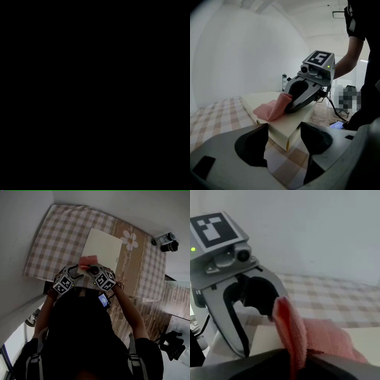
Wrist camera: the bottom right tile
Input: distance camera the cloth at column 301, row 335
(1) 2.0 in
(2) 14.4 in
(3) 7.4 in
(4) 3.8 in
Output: (4)
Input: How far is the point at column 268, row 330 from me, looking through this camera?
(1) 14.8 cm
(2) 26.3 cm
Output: (1)
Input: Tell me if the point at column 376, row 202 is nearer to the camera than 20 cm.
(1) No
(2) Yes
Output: (1)
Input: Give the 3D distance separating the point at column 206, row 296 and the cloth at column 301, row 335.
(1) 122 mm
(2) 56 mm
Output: (1)
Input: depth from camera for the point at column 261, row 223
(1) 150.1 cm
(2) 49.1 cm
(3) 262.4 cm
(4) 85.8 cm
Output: (2)
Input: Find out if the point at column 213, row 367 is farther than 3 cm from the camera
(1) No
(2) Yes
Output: (2)
